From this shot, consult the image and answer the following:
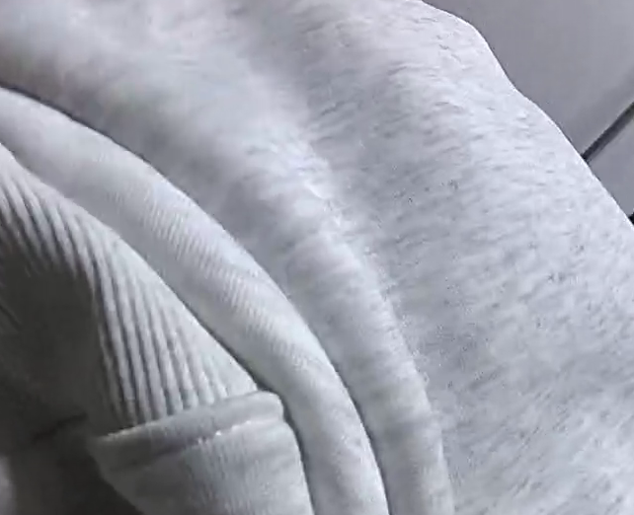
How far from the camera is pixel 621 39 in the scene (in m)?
0.858

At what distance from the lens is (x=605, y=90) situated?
2.926ft

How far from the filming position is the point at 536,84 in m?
0.939

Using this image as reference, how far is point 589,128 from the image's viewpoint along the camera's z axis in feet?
3.021
